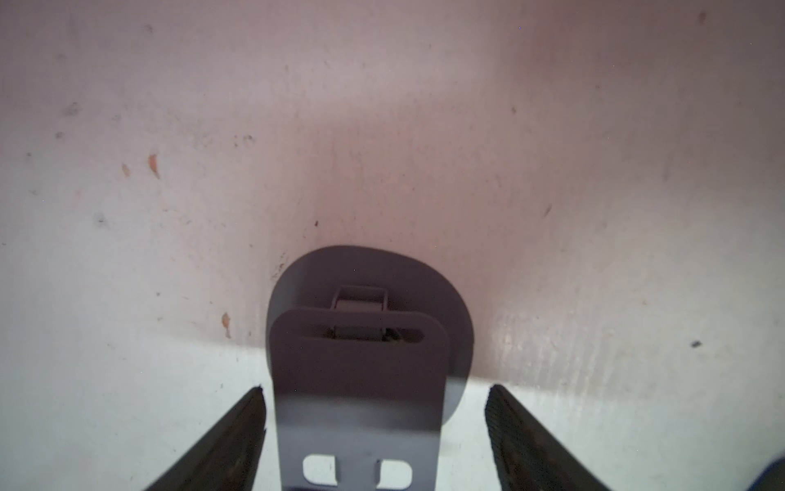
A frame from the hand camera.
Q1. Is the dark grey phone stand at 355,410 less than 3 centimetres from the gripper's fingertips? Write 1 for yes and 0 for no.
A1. 1

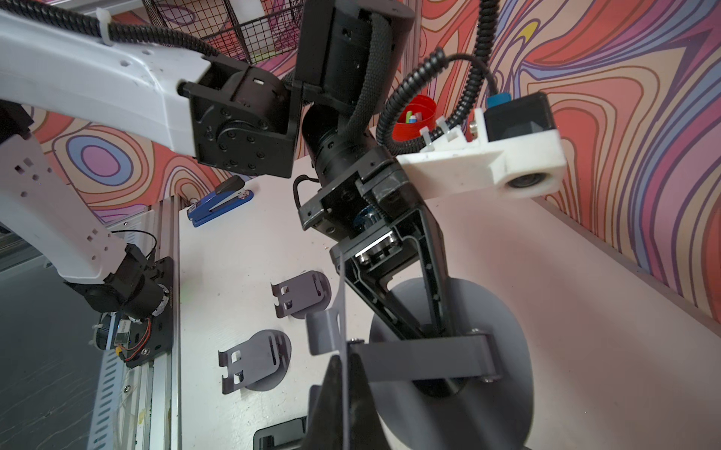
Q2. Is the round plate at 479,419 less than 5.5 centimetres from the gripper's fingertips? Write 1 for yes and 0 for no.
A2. 0

